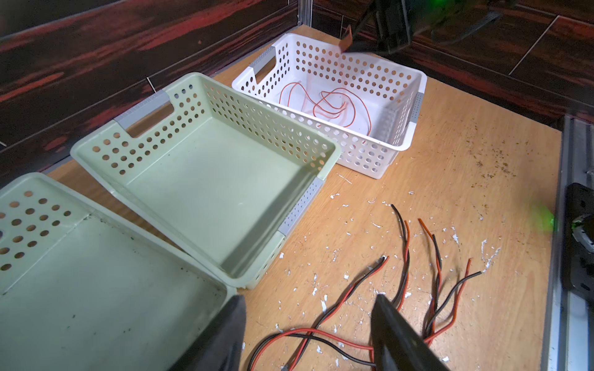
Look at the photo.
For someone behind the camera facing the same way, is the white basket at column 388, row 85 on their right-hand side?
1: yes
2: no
1
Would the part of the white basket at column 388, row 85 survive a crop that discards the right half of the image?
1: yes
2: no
2
